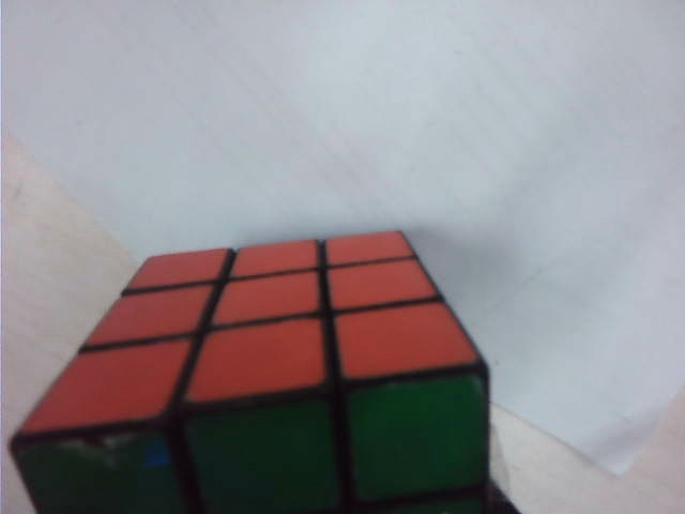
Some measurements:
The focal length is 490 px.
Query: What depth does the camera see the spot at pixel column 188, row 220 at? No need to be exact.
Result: 13cm
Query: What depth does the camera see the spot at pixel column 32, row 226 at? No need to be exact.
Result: 13cm
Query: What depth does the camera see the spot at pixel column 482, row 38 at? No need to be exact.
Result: 11cm
